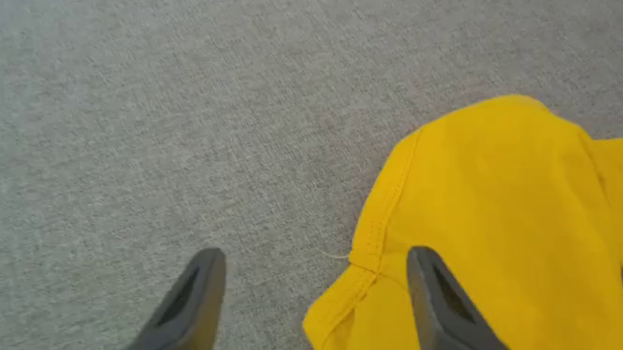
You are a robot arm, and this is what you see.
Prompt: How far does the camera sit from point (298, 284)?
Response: 16.7 centimeters.

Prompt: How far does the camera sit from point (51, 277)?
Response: 15.9 centimeters.

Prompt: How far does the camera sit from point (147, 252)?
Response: 16.7 centimeters.

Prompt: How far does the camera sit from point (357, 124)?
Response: 21.0 centimeters.

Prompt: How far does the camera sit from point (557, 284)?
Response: 14.7 centimeters.

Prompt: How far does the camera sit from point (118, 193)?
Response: 17.9 centimeters.

